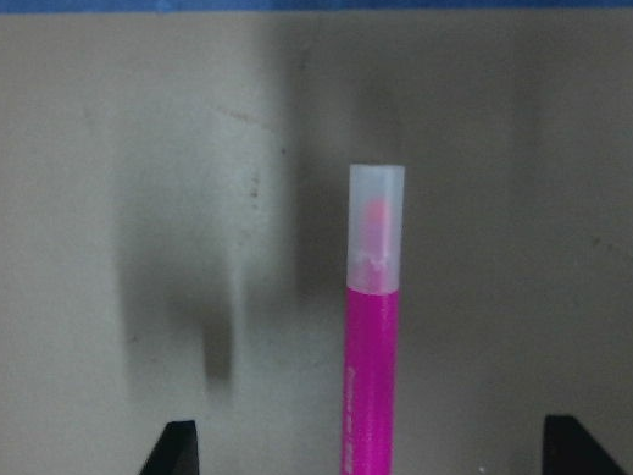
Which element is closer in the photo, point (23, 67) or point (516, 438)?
point (23, 67)

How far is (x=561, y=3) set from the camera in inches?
6.25

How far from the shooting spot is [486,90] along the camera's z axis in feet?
0.53

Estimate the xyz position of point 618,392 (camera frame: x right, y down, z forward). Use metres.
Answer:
(0.097, 0.050, 0.181)

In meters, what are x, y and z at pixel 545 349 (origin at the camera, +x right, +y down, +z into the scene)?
(0.072, 0.035, 0.178)

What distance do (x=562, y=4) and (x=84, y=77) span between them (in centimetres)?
13.7

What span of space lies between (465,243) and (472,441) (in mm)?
65

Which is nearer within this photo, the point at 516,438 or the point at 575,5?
the point at 575,5

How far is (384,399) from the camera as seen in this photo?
17.8 cm

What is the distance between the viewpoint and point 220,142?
16.5 cm

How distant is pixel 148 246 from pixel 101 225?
1.5 centimetres

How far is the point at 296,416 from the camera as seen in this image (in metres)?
0.18

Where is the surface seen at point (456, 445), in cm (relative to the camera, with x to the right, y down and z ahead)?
(4.5, 6.7, 18.4)

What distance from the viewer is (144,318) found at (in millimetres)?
174

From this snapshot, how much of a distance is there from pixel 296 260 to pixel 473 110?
0.224 feet

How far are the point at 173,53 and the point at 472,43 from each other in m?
0.09

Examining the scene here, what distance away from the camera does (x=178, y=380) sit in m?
0.18

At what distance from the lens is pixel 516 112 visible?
164mm

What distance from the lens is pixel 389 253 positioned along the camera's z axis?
0.559 feet

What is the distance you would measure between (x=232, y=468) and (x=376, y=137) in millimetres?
114
